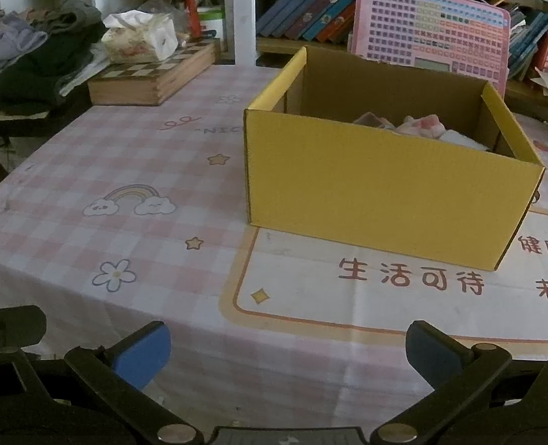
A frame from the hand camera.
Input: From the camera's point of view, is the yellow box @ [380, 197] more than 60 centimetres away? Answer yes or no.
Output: no
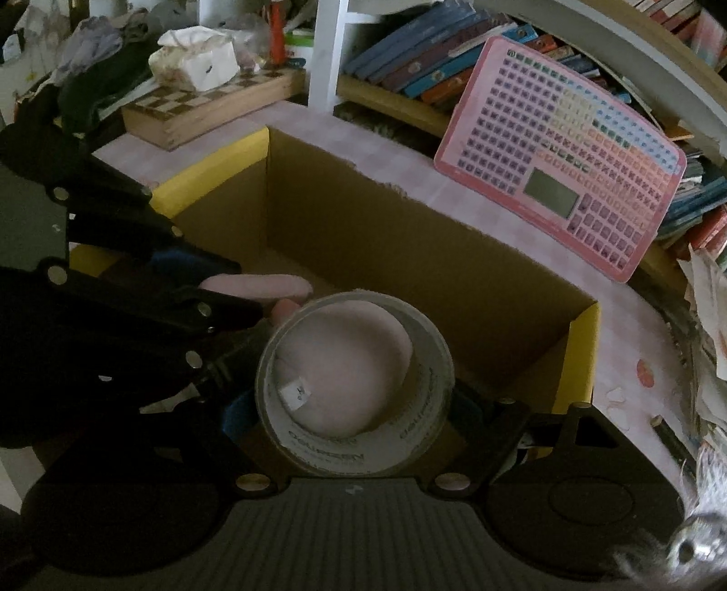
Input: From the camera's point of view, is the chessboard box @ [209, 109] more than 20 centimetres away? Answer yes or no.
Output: yes
